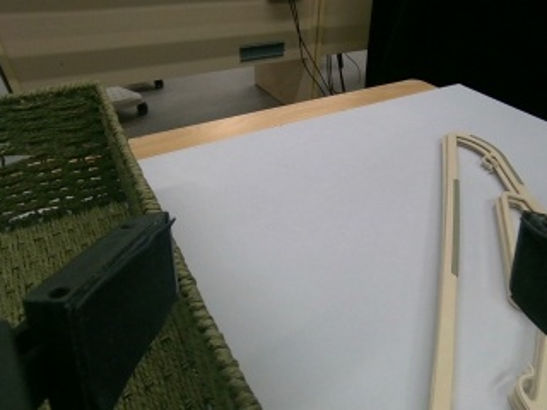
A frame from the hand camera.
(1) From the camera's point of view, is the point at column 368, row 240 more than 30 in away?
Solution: No.
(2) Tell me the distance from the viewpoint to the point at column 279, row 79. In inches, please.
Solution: 78.2 in.
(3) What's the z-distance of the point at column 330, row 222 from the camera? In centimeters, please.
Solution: 36.3 cm.
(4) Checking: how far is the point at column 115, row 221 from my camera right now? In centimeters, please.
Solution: 36.2 cm.
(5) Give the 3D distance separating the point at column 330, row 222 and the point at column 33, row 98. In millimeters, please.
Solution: 273 mm.
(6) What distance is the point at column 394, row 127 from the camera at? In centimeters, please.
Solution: 53.0 cm.
